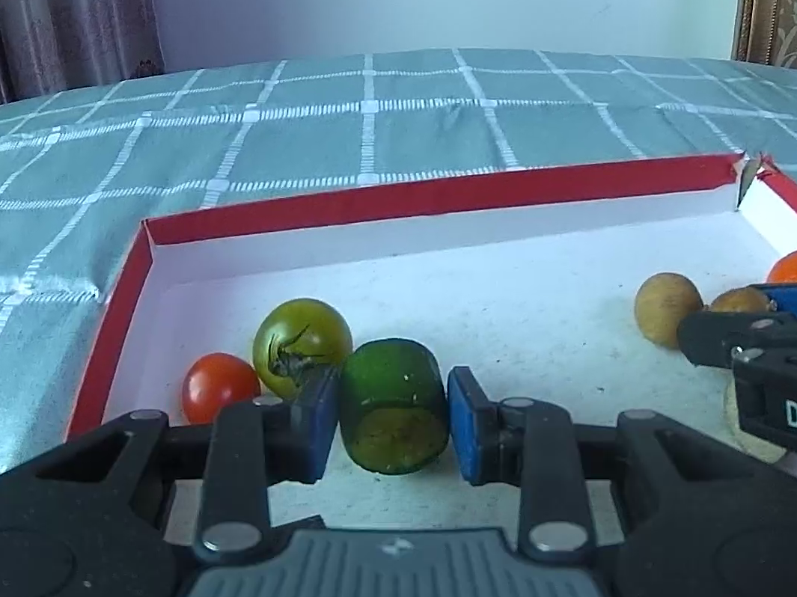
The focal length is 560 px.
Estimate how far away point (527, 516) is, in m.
0.065
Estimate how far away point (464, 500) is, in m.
0.155
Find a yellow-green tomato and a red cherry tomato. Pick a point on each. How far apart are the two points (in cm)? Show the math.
Yellow-green tomato: pixel (305, 334), depth ≈ 17.6 cm
Red cherry tomato: pixel (218, 381), depth ≈ 16.9 cm
Difference in the image plane ≈ 3.2 cm
Depth difference = 17.6 − 16.9 = 0.7 cm
Straight-line distance = √(difference in the image plane² + depth difference²) = √(3.2² + 0.7²) = 3.3 cm
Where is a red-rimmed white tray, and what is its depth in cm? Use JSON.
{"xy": [517, 276], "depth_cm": 24.4}
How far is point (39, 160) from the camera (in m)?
0.382
